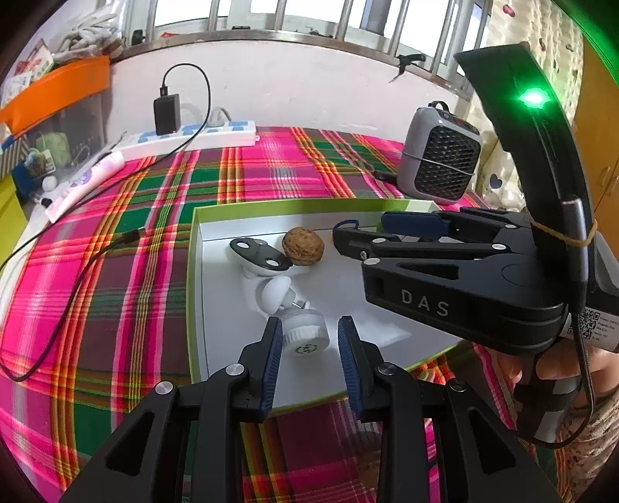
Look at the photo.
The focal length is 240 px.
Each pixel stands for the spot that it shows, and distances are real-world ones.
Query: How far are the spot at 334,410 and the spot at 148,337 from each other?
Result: 0.126 metres
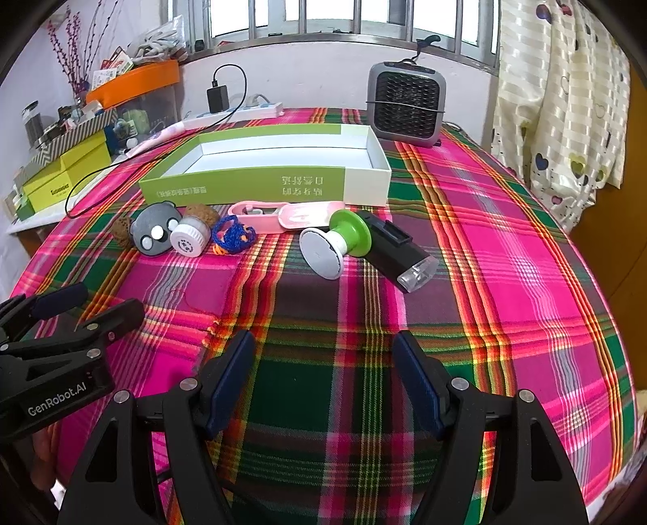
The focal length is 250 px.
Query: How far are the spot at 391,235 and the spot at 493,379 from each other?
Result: 0.106 metres
